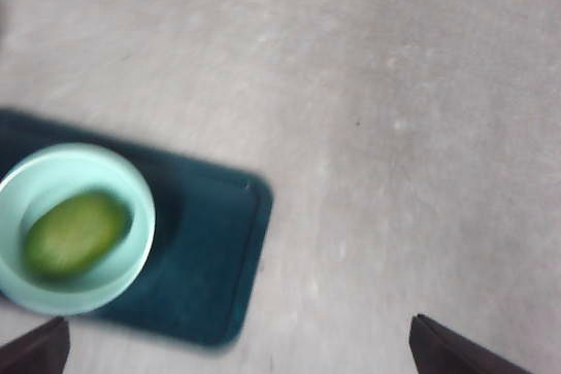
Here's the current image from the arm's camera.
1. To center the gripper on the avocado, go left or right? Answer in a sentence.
It's left for the avocado.
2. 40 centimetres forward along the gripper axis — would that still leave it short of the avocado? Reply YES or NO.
NO
